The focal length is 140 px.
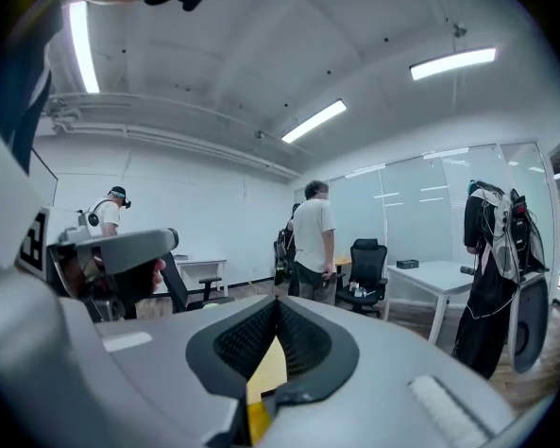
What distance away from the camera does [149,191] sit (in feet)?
6.76

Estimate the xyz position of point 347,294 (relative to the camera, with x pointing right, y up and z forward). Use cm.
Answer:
(84.0, -87.9, 158.2)

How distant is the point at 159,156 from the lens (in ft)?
7.01

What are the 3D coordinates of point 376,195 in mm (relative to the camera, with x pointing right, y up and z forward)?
(1747, 525, 2283)

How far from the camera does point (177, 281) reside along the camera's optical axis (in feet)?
3.29

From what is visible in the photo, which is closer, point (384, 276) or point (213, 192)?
point (384, 276)

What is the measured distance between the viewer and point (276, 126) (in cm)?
294.5

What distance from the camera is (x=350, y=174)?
2.68 meters

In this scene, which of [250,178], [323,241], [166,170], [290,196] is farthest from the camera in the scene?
[290,196]

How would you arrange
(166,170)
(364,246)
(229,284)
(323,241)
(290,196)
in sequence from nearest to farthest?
(323,241) < (364,246) < (166,170) < (229,284) < (290,196)

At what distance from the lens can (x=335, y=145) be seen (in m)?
2.96

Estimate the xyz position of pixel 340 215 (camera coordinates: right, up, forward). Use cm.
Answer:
(126.7, 18.9, 285.5)

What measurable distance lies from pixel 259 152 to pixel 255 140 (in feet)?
1.11

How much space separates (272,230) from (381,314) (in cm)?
296.0

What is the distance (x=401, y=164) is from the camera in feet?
6.25

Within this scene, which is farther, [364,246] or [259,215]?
[259,215]

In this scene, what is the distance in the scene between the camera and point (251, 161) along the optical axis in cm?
292.5

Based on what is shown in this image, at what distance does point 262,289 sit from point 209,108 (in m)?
4.16

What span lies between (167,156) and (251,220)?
7.588 ft

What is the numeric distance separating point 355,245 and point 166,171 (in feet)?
11.77

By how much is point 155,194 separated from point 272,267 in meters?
3.15

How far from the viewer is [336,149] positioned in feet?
9.66

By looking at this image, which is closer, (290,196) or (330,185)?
(330,185)
